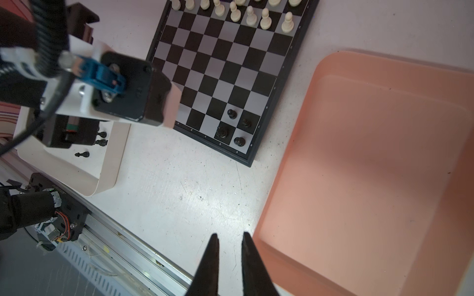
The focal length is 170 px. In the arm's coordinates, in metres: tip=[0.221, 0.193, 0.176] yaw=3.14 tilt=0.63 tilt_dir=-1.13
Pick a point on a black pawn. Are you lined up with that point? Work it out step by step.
Black pawn: pixel (239, 141)
Going straight down, the gripper lands at: (260, 193)
Error right in the image ≈ -0.023 m
Error up in the image ≈ 0.072 m
Image right, in the arm's axes = (cos(yaw), sin(yaw)) = (cos(3.14), sin(3.14)) = (-1.000, 0.002)
Image up, in the arm's axes = (-sin(yaw), cos(yaw)) = (-0.002, -1.000)
Move = error right × image right + error up × image up = -0.023 × (-1.000, 0.002) + 0.072 × (-0.002, -1.000) = (0.023, -0.072) m
New position = tip + move = (0.221, 0.193) + (0.023, -0.072) = (0.244, 0.121) m
Distance to move = √(0.023² + (-0.072)²) = 0.076 m
Lined up (within 0.02 m)? 0.076 ≥ 0.02, so no
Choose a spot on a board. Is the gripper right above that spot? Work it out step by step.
Board: pixel (227, 62)
Going straight down, the gripper lands at: (260, 193)
Error right in the image ≈ -0.041 m
Error up in the image ≈ 0.189 m
Image right, in the arm's axes = (cos(yaw), sin(yaw)) = (cos(3.14), sin(3.14)) = (-1.000, 0.002)
Image up, in the arm's axes = (-sin(yaw), cos(yaw)) = (-0.002, -1.000)
Move = error right × image right + error up × image up = -0.041 × (-1.000, 0.002) + 0.189 × (-0.002, -1.000) = (0.041, -0.189) m
New position = tip + move = (0.221, 0.193) + (0.041, -0.189) = (0.262, 0.004) m
Distance to move = √(0.041² + (-0.189)²) = 0.193 m
Lined up (within 0.02 m)? 0.193 ≥ 0.02, so no
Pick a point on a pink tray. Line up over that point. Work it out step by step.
Pink tray: pixel (366, 225)
Going straight down, the gripper lands at: (260, 193)
Error right in the image ≈ 0.132 m
Error up in the image ≈ -0.031 m
Image right, in the arm's axes = (cos(yaw), sin(yaw)) = (cos(3.14), sin(3.14)) = (-1.000, 0.002)
Image up, in the arm's axes = (-sin(yaw), cos(yaw)) = (-0.002, -1.000)
Move = error right × image right + error up × image up = 0.132 × (-1.000, 0.002) + (-0.031) × (-0.002, -1.000) = (-0.132, 0.031) m
New position = tip + move = (0.221, 0.193) + (-0.132, 0.031) = (0.089, 0.224) m
Distance to move = √((-0.132)² + 0.031²) = 0.136 m
Lined up before moving (within 0.02 m)? 0.136 ≥ 0.02, so no
